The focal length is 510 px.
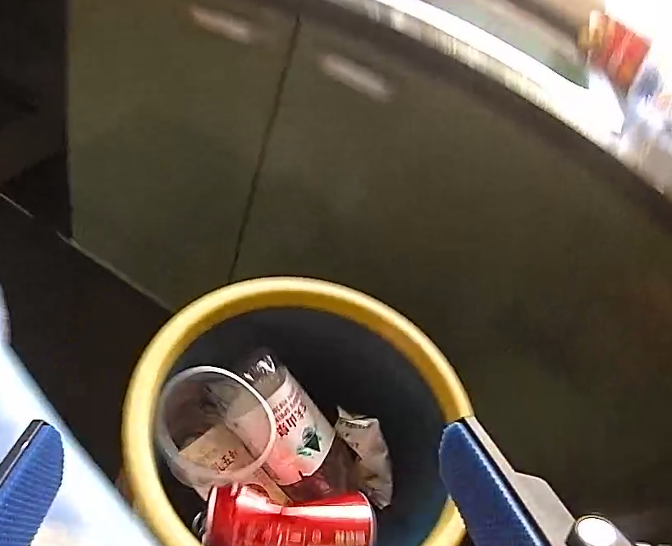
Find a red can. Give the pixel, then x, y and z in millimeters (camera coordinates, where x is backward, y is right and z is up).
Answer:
(292,525), at (-287, -22, -157)

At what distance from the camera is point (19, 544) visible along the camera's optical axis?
74mm

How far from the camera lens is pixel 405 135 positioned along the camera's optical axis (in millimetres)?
580

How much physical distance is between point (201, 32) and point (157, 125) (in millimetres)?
186

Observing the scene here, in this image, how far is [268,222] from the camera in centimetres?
75.1

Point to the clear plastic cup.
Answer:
(222, 426)

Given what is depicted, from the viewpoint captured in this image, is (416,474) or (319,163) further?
(319,163)

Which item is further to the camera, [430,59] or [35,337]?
[35,337]

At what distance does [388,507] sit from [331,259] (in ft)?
1.411

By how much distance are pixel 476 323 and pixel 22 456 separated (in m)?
0.669

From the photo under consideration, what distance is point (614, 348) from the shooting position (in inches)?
24.21

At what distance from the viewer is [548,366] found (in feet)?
2.235

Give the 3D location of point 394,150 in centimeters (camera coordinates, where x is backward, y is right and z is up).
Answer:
(-59.8, 7.3, 14.6)

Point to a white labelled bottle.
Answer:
(292, 422)

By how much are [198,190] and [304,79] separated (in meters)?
0.281

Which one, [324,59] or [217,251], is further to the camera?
[217,251]

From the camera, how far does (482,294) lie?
2.180 feet

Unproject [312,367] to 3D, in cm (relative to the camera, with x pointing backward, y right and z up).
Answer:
(-39.7, -1.8, -7.5)

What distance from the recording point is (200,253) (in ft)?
2.836

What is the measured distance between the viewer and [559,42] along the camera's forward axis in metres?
0.832
